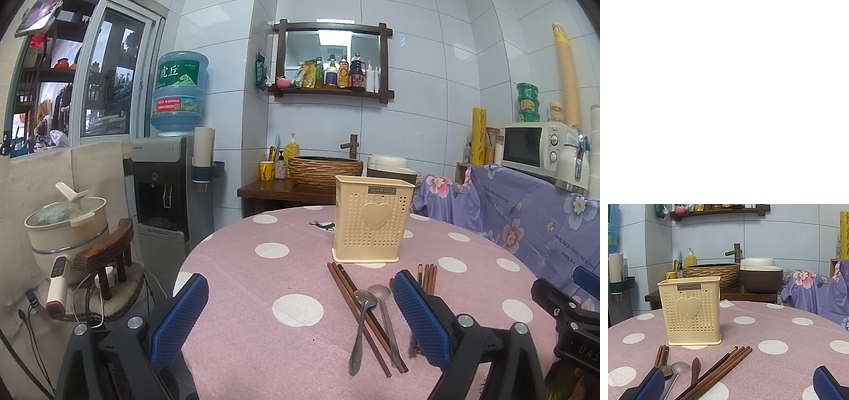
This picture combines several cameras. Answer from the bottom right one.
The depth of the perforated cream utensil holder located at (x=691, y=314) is four hundred fifteen millimetres.
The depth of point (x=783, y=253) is one thousand three hundred forty-five millimetres.
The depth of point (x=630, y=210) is one thousand six millimetres.
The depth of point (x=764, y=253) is one thousand three hundred sixty-seven millimetres.
